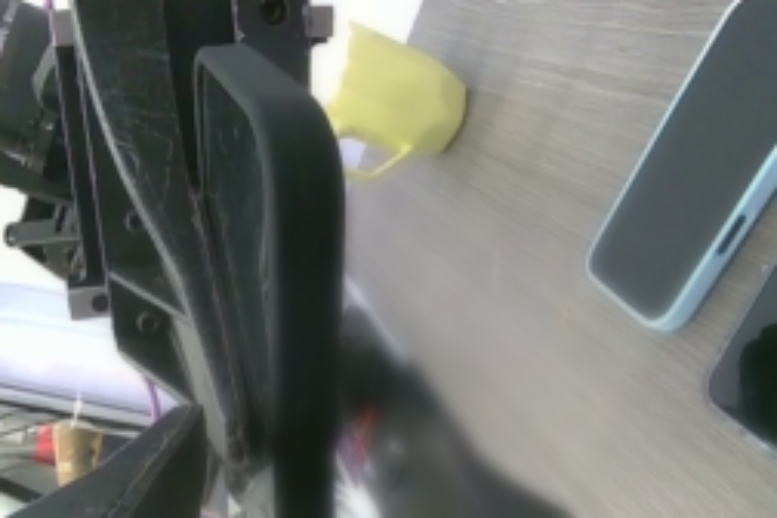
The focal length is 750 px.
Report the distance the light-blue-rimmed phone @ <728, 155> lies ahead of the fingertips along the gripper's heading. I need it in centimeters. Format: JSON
{"result_cm": 18.7}
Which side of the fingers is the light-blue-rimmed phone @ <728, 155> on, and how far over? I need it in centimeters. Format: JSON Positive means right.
{"right_cm": 18.2}
